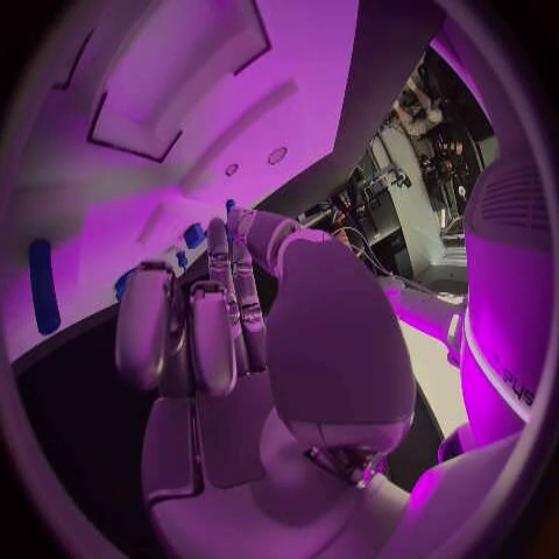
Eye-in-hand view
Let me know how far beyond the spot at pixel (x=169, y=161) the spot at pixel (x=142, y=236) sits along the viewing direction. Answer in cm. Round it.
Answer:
4 cm
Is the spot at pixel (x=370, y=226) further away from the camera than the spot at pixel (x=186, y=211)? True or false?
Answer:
True
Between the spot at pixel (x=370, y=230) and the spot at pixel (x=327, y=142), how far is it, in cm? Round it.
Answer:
131 cm
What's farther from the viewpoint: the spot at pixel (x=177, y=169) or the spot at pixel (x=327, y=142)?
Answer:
The spot at pixel (x=327, y=142)
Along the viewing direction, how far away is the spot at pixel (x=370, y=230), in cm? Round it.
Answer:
122 cm
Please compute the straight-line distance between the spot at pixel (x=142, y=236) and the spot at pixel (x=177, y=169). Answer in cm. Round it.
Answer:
8 cm
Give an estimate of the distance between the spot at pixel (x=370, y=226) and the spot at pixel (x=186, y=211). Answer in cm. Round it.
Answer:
145 cm
